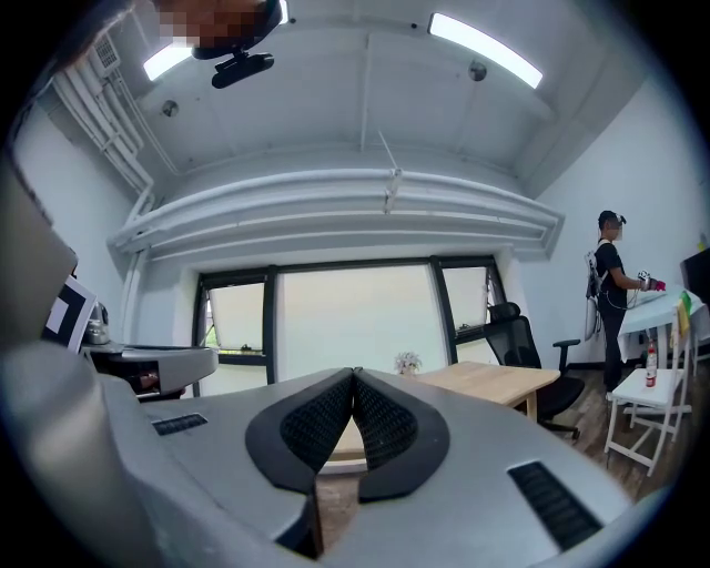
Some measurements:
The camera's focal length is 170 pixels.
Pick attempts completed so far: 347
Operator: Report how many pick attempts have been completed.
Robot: 347 pick attempts
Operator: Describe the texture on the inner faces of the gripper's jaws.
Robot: The inner faces are black with a fine, grid-like textured pattern.
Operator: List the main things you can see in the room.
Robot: I can see a wooden table, a black office chair, a white folding chair with a bottle on it, a white table, windows, ceiling pipes and lights, and a person in dark clothes.
Operator: Which one is closer up, the point at column 254, row 161 or the point at column 205, row 229? Return JSON.
Robot: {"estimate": "point at column 205, row 229"}
Operator: Which of the point at column 227, row 175 and the table near column 489, row 383 is at the front, depth-wise? Return JSON.
Robot: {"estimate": "table near column 489, row 383"}
Operator: How far off is the point at column 287, row 240 from whoever took this picture? Give it in meters. Return JSON.
Robot: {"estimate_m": 1.34}
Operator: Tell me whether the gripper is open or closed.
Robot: The gripper looks closed, with its two fingertips meeting.
